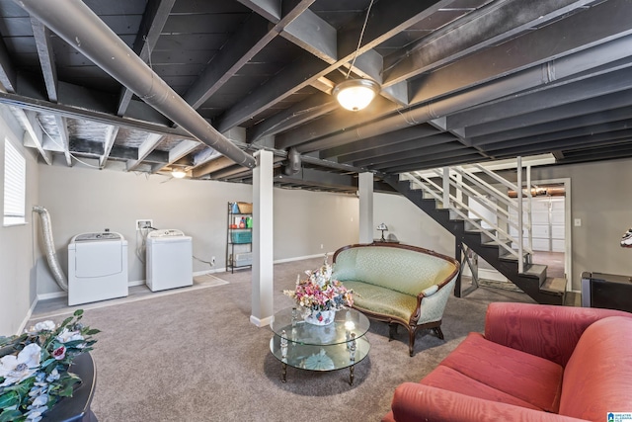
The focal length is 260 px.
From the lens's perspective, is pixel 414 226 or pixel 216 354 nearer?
pixel 216 354

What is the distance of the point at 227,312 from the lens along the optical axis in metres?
3.58

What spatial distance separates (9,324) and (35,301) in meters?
1.81

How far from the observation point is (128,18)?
4.28ft

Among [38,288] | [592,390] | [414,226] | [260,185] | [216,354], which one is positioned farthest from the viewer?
[414,226]

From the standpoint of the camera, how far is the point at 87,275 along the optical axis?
156 inches

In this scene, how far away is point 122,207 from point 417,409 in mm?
5541

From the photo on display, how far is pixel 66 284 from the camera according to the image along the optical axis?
13.4ft

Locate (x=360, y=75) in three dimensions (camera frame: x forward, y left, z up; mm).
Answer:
(1673, -285, 858)

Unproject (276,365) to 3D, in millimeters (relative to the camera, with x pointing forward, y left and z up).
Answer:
(2330, 353, -1361)

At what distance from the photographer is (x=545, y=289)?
343 centimetres

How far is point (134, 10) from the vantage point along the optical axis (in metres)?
1.26

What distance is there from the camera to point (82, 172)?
4.45 metres

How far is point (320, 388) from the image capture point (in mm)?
2021

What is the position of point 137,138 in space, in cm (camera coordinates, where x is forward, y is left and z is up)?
(349, 236, 95)

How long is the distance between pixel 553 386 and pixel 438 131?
2.20 m

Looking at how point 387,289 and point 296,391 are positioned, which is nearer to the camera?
point 296,391

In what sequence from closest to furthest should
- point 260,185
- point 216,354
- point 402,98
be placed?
1. point 402,98
2. point 216,354
3. point 260,185

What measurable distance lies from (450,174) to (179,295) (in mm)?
5281

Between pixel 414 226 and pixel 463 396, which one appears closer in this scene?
pixel 463 396

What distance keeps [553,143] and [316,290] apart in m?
3.34

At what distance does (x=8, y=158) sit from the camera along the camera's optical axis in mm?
2514

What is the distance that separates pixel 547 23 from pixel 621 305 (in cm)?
270
